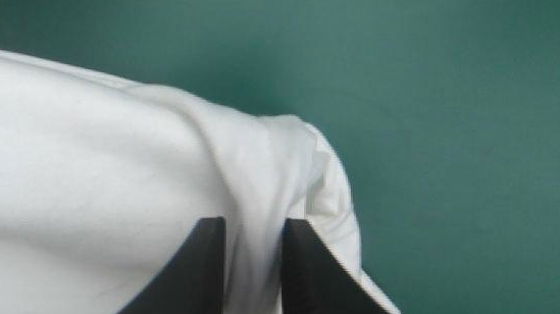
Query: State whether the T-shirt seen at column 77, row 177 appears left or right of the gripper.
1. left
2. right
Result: 1.
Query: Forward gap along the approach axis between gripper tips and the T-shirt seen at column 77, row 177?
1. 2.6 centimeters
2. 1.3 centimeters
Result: 1.
